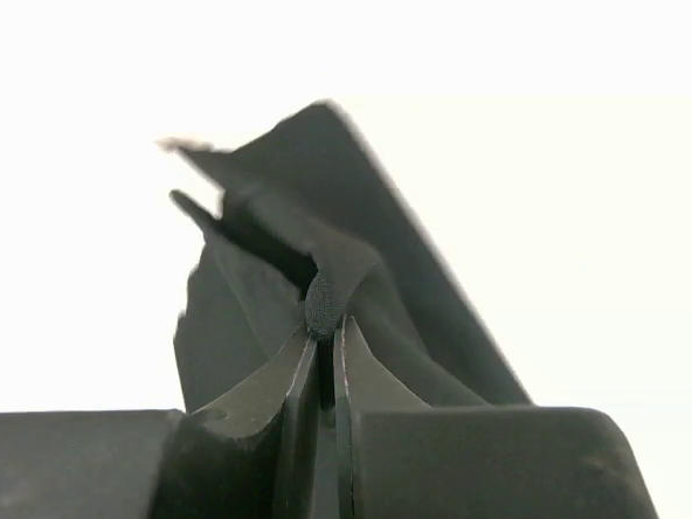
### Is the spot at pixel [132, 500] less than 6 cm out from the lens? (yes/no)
yes

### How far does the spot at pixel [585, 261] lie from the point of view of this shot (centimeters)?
~24.0 cm

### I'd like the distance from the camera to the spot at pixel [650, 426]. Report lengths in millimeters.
~203 mm

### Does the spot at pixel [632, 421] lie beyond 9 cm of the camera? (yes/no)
yes

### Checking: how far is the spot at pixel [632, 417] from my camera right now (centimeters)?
~20.9 cm

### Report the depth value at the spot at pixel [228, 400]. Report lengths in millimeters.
~82 mm

